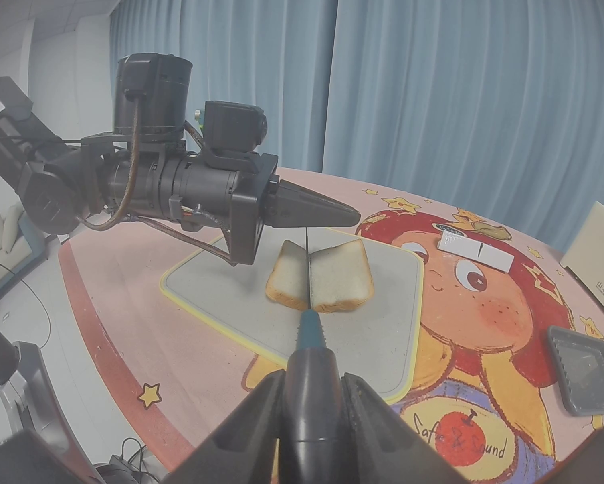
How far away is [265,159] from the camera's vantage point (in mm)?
170

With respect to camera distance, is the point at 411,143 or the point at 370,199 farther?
the point at 411,143

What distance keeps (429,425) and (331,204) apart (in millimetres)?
179

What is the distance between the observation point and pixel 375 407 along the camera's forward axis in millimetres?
56

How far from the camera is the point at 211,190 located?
0.445 feet

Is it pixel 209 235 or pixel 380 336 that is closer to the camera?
pixel 380 336

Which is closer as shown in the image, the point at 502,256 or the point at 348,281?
the point at 348,281

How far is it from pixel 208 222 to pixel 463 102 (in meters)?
1.00

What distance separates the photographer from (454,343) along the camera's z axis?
5.56 inches

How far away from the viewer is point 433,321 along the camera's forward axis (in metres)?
0.16

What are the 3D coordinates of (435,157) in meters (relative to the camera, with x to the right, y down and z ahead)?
(0.572, -0.387, 0.781)

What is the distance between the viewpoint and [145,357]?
0.13 m

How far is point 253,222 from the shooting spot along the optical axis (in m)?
0.12

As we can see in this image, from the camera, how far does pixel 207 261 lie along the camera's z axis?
231 mm

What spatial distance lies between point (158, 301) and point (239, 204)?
0.15 m

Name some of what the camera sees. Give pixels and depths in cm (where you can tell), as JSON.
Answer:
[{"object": "knife", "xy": [308, 332]}, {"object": "bread slice", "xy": [340, 275]}, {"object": "cutting board", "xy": [220, 292], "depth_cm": 19.1}]

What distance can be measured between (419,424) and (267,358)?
118mm

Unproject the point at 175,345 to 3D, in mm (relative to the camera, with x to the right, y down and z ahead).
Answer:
(-105, 81, 142)
